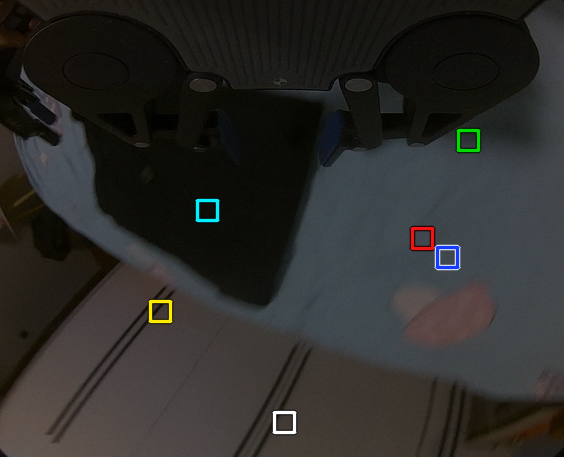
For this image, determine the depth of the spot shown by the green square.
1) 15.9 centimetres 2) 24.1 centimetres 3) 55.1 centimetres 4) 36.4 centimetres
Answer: 1
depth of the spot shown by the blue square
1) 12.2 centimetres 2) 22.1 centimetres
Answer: 2
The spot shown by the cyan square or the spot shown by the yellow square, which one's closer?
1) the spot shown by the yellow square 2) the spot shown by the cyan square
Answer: 2
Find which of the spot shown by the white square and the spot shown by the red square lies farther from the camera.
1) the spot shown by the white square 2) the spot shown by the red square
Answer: 1
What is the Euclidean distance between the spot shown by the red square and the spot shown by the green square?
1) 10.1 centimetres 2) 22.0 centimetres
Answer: 1
